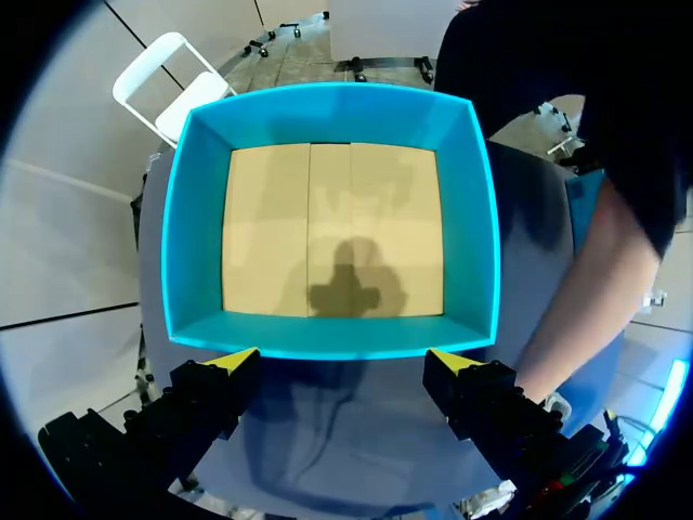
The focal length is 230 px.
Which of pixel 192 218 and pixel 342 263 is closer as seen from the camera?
pixel 192 218

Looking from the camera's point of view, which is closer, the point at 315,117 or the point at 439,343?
the point at 439,343

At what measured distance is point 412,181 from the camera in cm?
34.0

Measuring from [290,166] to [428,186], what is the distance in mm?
225

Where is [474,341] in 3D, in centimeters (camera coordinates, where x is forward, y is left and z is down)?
(20.4, -13.7, 8.0)

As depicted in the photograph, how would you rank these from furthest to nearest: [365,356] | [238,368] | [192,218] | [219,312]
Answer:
[219,312], [192,218], [365,356], [238,368]

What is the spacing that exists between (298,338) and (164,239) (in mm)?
194

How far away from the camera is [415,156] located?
340 mm

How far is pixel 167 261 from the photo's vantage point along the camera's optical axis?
0.203 meters

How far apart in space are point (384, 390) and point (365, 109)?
0.427 m

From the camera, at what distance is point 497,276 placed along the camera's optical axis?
204mm

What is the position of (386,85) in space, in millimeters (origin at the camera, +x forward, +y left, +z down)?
(202, -48, -209)

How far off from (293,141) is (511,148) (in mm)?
449

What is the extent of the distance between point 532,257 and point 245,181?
0.555 metres

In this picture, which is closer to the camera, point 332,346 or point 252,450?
point 332,346

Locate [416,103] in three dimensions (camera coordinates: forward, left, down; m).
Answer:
(0.224, -0.090, -0.202)

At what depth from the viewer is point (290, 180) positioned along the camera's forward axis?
1.109ft

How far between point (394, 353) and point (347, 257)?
0.567ft

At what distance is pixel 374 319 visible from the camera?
0.331 meters

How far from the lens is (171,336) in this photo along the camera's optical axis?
199 mm

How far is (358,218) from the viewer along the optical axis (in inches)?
13.39

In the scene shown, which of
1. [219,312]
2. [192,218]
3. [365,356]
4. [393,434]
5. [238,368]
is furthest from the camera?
[393,434]

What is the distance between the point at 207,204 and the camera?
0.287 metres
